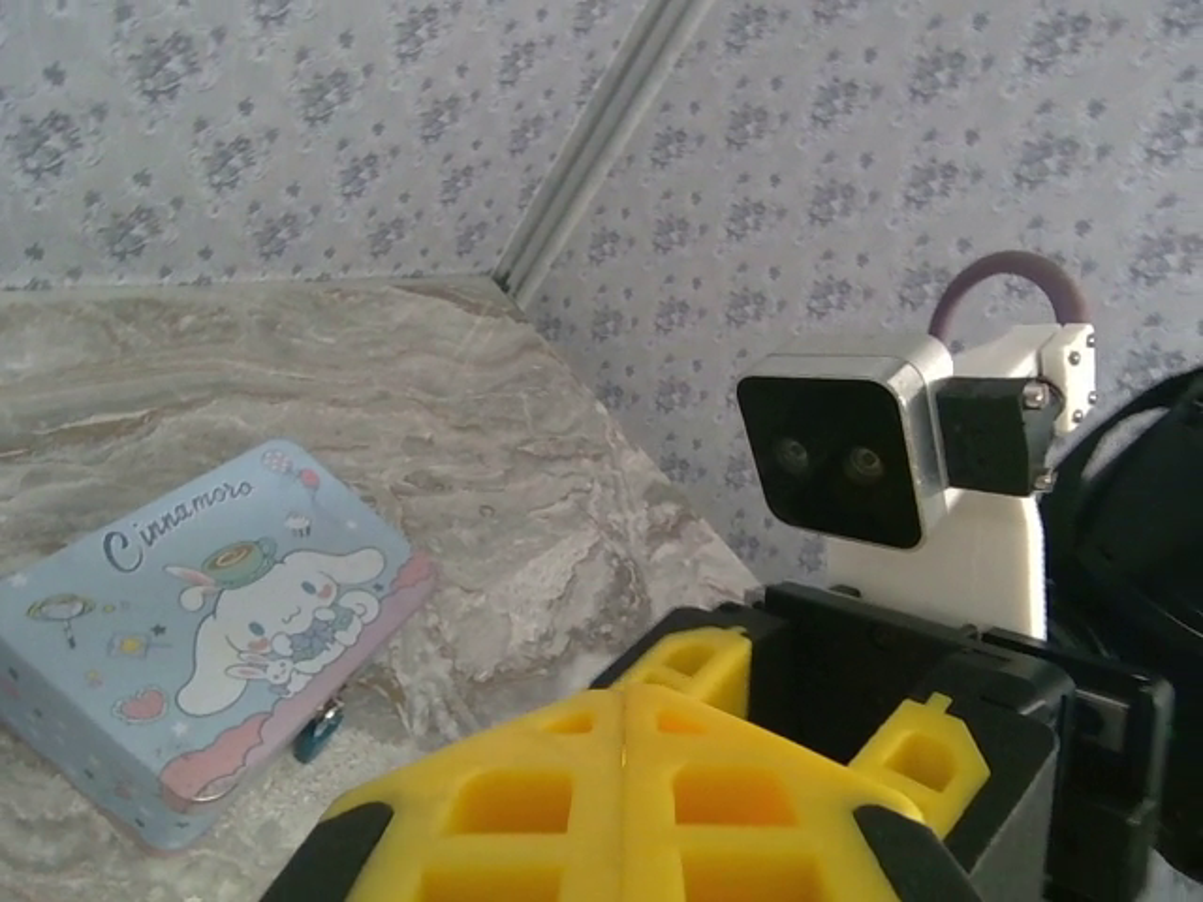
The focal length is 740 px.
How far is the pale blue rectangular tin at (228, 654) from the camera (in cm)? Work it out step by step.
Actual span ~ 13.0 cm
Endpoints: (97, 530), (301, 724)
Span in pixels = sqrt((301 - 97)**2 + (724 - 530)**2) = 282 px
Depth = focal length * actual span / span in pixels = 740 * 13.0 / 282 = 34.1 cm
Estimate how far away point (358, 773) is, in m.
0.401
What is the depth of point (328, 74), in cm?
54.6
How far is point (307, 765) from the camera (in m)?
0.390
